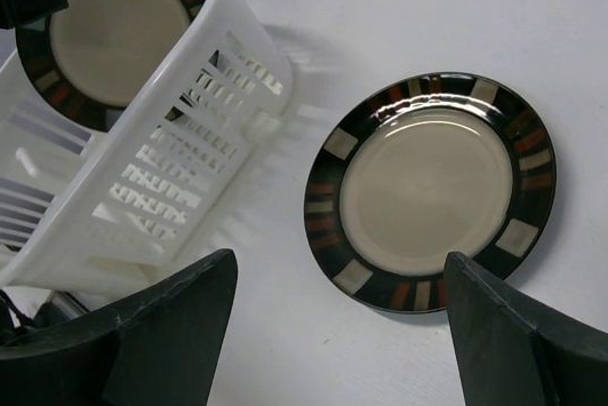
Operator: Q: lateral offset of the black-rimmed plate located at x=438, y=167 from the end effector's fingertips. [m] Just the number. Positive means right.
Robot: +0.076
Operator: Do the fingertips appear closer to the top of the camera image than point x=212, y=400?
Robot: yes
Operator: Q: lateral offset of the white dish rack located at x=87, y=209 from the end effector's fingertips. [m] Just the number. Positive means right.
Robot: -0.225
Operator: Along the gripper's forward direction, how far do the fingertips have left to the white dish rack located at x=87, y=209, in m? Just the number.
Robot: 0.159
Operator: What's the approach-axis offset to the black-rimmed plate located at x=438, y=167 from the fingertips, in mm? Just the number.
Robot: 193
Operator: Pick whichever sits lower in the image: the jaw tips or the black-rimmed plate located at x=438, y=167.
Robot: the jaw tips
